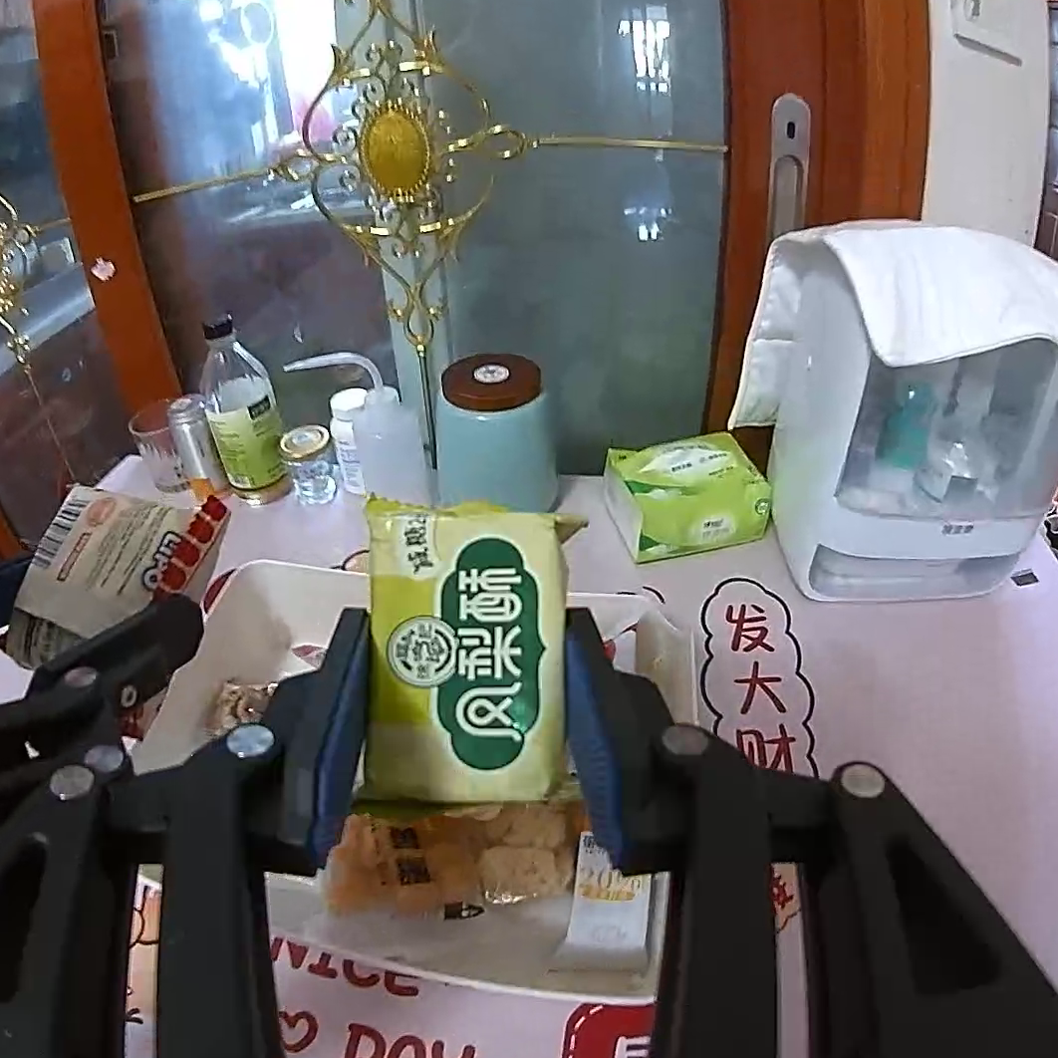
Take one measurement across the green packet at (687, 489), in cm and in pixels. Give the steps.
Actual size ≈ 9.8 cm
Edge pixels: (680, 440), (696, 551)
Size in pixels = √((696 − 680)² + (551 − 440)²) = 112 px
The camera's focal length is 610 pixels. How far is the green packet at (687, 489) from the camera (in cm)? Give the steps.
Distance from the camera = focal length × actual size / size in pixels = 610 × 9.8 / 112 = 53.4 cm
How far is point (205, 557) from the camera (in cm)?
15.0
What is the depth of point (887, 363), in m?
0.287
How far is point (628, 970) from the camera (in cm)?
23.3
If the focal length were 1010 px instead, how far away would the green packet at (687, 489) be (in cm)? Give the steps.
Distance from the camera = focal length × actual size / size in pixels = 1010 × 9.8 / 112 = 88.4 cm
